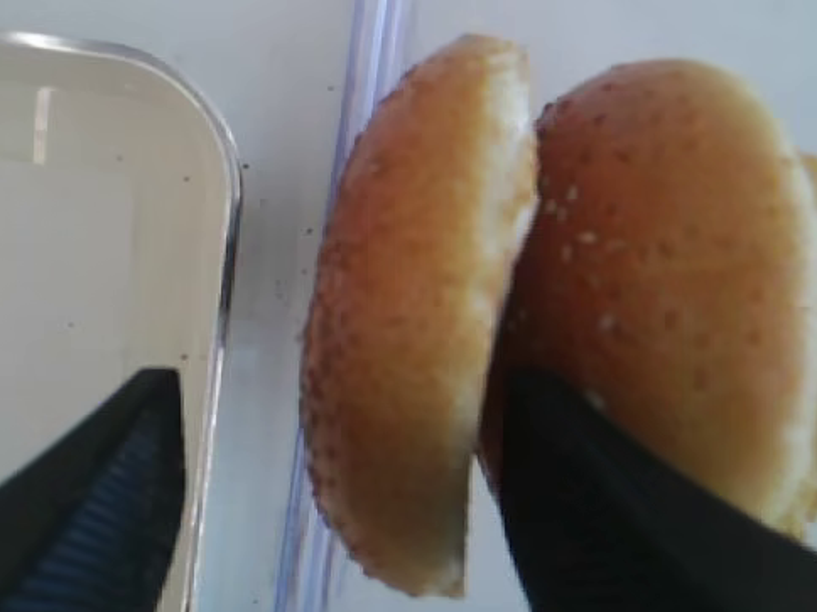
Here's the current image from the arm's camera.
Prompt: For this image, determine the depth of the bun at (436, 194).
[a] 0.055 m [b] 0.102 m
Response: [b] 0.102 m

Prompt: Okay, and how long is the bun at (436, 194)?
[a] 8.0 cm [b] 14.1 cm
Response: [a] 8.0 cm

